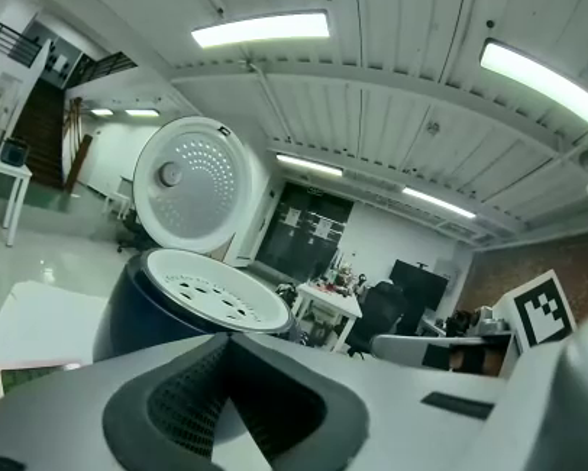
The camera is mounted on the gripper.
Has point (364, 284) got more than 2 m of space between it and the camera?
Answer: Yes
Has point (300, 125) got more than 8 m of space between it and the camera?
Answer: No
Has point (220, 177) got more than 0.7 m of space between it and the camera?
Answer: No
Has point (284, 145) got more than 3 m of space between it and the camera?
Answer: Yes
